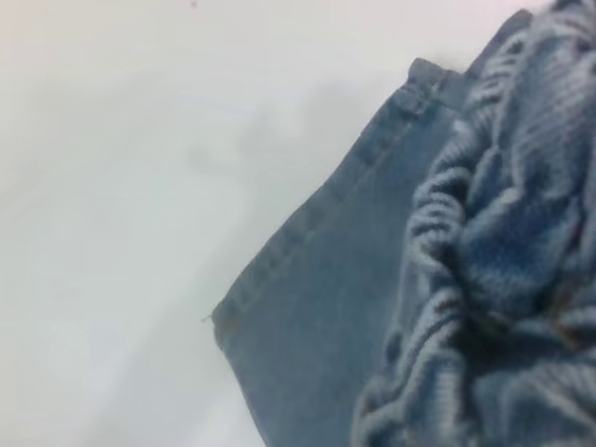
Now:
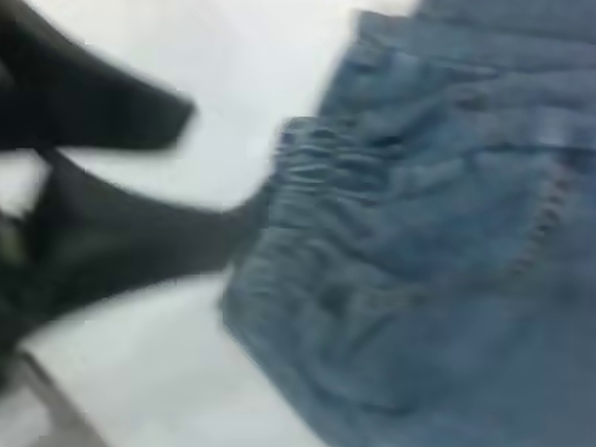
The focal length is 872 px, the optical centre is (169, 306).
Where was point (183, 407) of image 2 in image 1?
out of view
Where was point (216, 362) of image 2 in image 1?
out of view
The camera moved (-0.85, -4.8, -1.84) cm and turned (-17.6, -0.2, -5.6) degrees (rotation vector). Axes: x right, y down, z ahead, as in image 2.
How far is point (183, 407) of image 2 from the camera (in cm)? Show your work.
Match in image 1: out of view, so can't triangulate
Depth by eye ≈ 51.3 cm
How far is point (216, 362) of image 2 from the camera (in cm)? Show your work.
Match in image 1: out of view, so can't triangulate
Depth by eye ≈ 50.0 cm
